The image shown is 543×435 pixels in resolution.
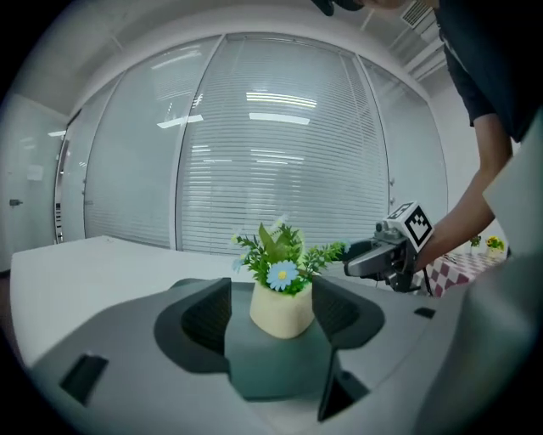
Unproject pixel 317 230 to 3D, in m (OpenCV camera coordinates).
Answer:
(0.207, 0.054, 0.551)

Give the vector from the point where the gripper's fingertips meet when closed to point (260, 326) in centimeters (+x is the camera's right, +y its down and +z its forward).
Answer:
(-2.6, 12.5, 6.4)

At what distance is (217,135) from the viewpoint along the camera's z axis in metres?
0.501

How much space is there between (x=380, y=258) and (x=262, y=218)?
17.55 inches

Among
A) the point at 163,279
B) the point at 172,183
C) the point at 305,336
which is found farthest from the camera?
the point at 172,183

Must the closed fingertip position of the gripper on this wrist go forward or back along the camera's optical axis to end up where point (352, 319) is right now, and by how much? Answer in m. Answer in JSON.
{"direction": "back", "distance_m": 0.061}

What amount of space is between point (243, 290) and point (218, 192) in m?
0.413

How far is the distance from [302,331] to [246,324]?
9.4 cm

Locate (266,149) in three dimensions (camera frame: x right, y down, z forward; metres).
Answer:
(-0.021, -0.303, 0.522)

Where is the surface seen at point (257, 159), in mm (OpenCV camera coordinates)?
(-61, -259, 524)

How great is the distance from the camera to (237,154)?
1.695ft

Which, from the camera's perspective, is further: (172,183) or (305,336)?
(172,183)

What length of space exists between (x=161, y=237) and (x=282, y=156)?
0.685 metres

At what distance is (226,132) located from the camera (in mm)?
503

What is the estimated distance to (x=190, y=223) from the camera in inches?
20.85

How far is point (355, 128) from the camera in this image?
52.6cm

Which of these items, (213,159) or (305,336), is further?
(213,159)

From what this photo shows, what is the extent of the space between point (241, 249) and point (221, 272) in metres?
0.164

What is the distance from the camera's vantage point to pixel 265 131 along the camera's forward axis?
1.683 feet

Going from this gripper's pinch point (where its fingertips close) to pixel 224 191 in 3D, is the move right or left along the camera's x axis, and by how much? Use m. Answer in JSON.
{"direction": "left", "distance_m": 0.213}

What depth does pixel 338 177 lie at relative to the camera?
21.23 inches

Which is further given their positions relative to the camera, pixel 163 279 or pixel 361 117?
pixel 361 117

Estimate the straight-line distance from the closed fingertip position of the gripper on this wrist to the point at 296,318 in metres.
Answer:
0.115

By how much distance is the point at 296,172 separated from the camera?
1.750 feet

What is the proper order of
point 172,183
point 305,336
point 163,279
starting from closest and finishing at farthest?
point 305,336, point 163,279, point 172,183

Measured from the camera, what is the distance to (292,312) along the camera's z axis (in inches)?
6.39

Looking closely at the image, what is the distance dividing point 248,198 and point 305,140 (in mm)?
372
